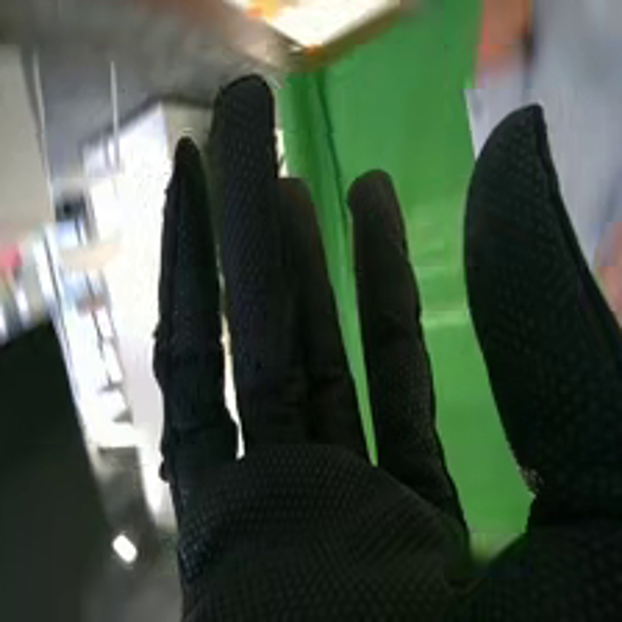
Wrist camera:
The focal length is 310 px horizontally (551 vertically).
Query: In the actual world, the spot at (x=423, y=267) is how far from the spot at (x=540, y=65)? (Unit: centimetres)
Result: I'd say 47 centimetres.
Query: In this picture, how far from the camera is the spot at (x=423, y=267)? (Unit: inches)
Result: 39 inches.
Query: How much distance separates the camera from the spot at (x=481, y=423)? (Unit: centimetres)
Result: About 113 centimetres from the camera.
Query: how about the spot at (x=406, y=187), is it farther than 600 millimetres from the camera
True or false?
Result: true
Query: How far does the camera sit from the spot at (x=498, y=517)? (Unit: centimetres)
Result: Estimated at 115 centimetres.
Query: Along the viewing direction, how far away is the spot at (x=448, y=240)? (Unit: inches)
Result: I'd say 37 inches.
